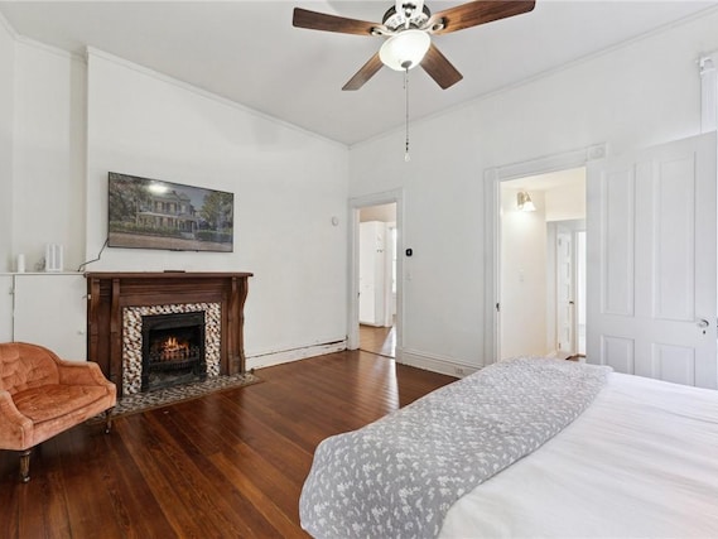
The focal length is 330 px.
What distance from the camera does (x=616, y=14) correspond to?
8.53 feet

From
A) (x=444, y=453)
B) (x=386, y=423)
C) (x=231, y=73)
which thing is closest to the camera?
(x=444, y=453)

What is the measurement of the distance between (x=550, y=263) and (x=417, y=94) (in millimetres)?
3043

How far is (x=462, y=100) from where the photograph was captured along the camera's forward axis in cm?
385

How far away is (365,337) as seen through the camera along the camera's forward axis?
629 cm

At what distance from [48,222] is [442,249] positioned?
13.2ft

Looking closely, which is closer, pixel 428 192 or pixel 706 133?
pixel 706 133

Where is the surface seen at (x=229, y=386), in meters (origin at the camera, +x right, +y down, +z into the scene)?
(-1.36, 1.22, 3.37)

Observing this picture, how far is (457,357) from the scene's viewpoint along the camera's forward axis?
155 inches

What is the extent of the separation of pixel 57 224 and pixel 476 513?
3.79 meters

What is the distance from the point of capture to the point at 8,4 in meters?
2.34

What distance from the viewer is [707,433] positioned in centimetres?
135

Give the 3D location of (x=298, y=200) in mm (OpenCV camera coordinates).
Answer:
(-858, -971, 4585)

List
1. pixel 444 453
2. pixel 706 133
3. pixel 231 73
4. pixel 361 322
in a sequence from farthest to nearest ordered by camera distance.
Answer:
1. pixel 361 322
2. pixel 231 73
3. pixel 706 133
4. pixel 444 453

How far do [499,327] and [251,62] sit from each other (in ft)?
12.0

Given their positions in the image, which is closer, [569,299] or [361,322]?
[569,299]

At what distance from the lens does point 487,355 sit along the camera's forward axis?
145 inches

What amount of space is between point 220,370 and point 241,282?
1.03m

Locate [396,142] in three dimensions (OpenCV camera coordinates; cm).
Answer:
(51, -176, 459)

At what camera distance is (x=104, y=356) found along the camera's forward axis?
9.41 ft

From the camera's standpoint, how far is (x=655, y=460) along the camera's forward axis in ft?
3.76

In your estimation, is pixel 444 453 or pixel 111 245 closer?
pixel 444 453

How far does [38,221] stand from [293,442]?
2923mm
